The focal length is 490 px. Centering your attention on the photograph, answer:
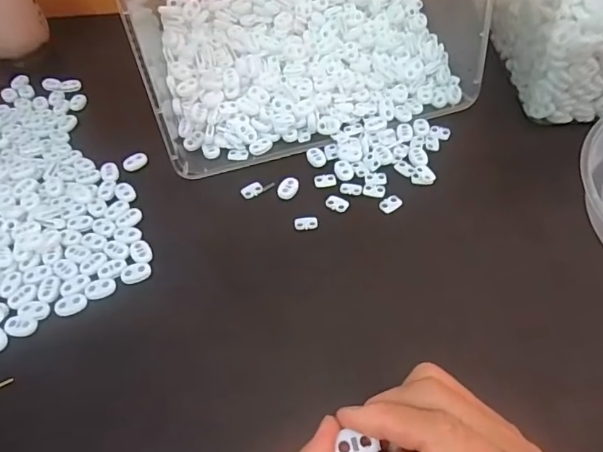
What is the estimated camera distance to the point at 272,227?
1.314 ft

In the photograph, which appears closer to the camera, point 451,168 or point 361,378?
point 361,378

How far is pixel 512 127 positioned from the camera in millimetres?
465

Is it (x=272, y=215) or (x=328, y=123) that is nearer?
(x=272, y=215)

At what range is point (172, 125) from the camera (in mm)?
455

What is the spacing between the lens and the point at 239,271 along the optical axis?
37.2cm

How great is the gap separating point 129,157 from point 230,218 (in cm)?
12.8

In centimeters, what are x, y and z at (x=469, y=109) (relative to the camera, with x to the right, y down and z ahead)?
(16.5, -11.4, 48.0)

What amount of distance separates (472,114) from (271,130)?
0.20 metres

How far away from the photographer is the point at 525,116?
1.543 ft

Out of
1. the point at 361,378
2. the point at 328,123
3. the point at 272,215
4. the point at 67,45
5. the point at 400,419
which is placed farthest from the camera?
the point at 67,45

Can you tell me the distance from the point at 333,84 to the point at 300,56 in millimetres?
42

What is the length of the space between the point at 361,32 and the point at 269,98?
0.396ft

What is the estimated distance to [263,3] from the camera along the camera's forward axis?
48.3cm

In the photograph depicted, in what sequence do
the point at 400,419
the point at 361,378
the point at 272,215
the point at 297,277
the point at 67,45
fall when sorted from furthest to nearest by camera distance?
1. the point at 67,45
2. the point at 272,215
3. the point at 297,277
4. the point at 361,378
5. the point at 400,419

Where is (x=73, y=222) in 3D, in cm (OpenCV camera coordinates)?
(-19.2, -0.3, 41.1)

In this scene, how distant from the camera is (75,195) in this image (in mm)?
429

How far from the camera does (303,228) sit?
1.308ft

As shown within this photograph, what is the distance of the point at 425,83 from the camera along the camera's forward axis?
48.3 cm

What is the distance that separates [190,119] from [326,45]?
0.15m

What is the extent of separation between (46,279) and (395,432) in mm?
295

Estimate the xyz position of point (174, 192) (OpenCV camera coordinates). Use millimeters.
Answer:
(-112, -30, 430)

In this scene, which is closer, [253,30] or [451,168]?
[451,168]
